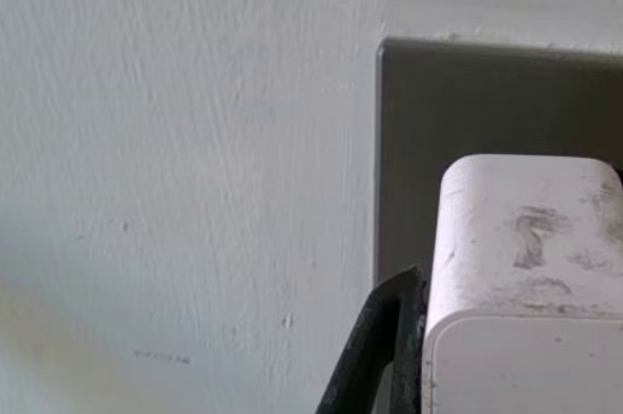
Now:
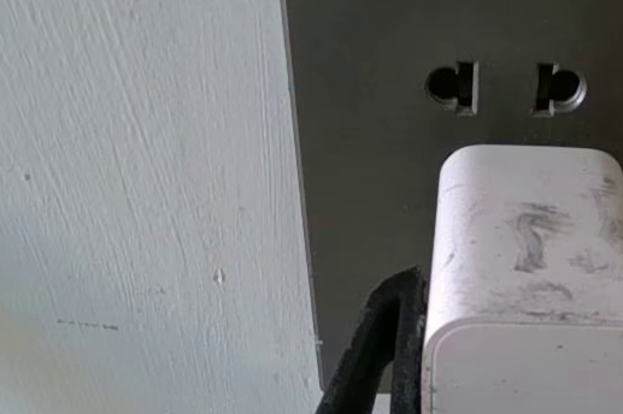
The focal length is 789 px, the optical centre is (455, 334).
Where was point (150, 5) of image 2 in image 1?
[254, 91]
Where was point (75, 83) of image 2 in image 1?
[179, 151]
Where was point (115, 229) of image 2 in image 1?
[198, 276]
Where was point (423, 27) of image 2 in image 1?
[496, 128]
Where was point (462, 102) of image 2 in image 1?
hidden
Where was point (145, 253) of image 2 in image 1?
[223, 298]
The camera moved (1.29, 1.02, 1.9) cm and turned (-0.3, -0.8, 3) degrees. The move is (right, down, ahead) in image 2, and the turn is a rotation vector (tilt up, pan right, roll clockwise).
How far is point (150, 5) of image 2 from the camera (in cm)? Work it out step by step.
Same point in image 1: (254, 91)
Lens distortion: small
With the camera's turn undone = (254, 91) rotated by (0.3, 0.8, -3) degrees = (253, 98)
Shift in x = 253 - 150 = 103 px
Pixels from centre = 253 - 455 = -202 px
Depth = (focal length * move right - pixels from centre * move ahead) / shift = (789 * 1.29 - (-202) * 1.9) / 103 = (1017.81 - (-383.8)) / 103 = 1401.61 / 103 = 13.6 cm
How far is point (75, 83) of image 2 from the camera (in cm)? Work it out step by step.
Same point in image 1: (179, 151)
Lens distortion: small
With the camera's turn undone = (179, 151) rotated by (0.3, 0.8, -3) degrees = (182, 162)
Shift in x = 182 - 75 = 107 px
Pixels from centre = 182 - 455 = -273 px
Depth = (focal length * move right - pixels from centre * move ahead) / shift = (789 * 1.29 - (-273) * 1.9) / 107 = (1017.81 - (-518.7)) / 107 = 1536.51 / 107 = 14.4 cm
